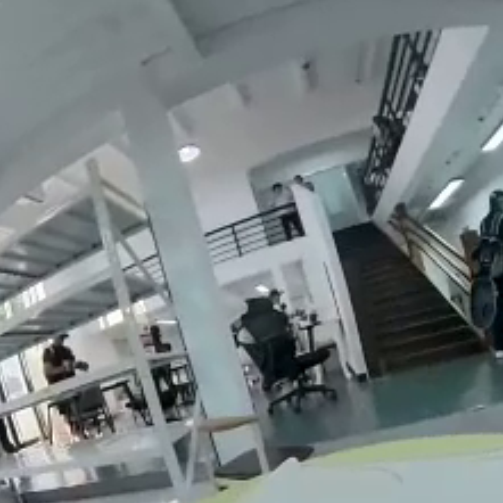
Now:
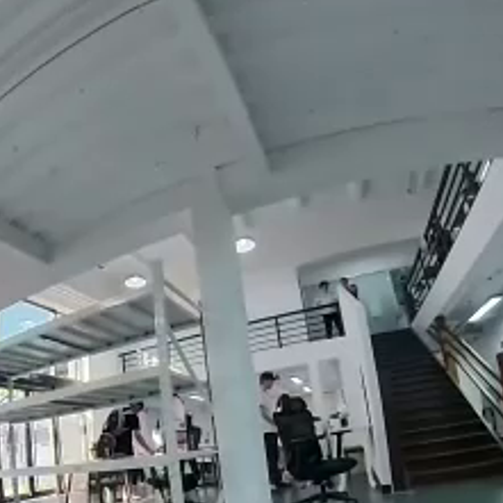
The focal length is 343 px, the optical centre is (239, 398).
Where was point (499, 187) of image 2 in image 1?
[448, 62]
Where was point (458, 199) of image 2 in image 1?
[408, 82]
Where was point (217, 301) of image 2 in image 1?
[163, 198]
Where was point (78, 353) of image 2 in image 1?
[29, 282]
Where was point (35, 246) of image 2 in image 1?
out of view
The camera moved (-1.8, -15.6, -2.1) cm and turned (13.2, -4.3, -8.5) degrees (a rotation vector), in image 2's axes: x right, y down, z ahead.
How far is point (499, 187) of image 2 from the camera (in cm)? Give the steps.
Same point in image 1: (448, 62)
Lens distortion: too large to triangulate
Estimated depth ~ 222.8 cm
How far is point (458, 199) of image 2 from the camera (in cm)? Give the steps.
Same point in image 1: (408, 82)
Lens distortion: too large to triangulate
Estimated depth ~ 354.4 cm
